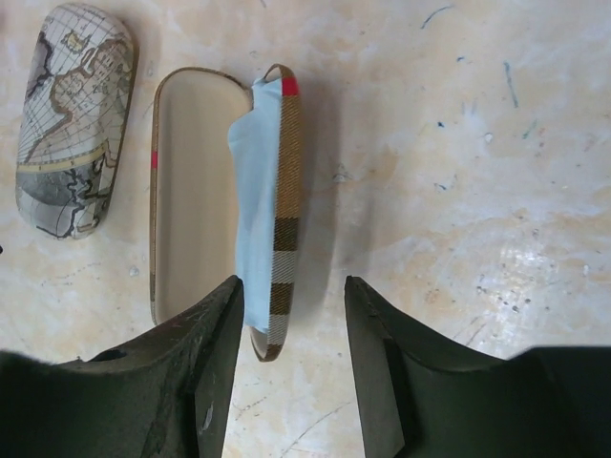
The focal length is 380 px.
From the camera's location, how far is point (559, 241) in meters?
0.193

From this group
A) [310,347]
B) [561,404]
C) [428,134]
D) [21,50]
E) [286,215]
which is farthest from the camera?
[21,50]

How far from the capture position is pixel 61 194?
0.249m

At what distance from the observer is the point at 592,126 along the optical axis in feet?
0.604

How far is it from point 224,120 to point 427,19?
0.128m

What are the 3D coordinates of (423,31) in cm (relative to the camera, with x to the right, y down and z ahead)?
(6.5, -11.0, 20.3)

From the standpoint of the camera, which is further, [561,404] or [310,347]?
[310,347]

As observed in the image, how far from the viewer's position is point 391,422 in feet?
0.255

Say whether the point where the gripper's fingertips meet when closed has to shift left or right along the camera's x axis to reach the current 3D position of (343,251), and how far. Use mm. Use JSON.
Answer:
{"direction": "right", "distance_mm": 27}

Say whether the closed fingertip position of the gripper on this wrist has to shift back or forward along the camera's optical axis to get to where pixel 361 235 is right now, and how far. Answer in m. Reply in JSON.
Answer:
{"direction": "forward", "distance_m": 0.076}

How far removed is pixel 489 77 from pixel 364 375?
0.171m

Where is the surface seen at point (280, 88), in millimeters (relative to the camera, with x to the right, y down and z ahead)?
(-12, -70, 182)

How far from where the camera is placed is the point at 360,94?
0.711 ft

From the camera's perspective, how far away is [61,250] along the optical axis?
0.299m

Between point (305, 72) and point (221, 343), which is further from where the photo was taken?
point (305, 72)

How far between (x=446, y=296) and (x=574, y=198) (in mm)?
82

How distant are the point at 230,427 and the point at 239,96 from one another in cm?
22.7

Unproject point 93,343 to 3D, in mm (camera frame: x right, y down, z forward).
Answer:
(-172, 90, 299)

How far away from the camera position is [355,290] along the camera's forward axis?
126 mm

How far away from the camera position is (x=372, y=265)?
224 mm

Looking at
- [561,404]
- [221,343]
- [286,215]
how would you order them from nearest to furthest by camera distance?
[561,404]
[221,343]
[286,215]

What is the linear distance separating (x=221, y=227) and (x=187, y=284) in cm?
4.3

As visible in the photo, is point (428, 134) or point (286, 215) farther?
point (428, 134)

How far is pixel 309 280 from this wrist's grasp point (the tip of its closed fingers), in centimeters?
8.9

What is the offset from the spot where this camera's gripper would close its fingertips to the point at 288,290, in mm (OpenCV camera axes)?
(-5, 9, 39)

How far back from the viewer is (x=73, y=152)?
242 millimetres
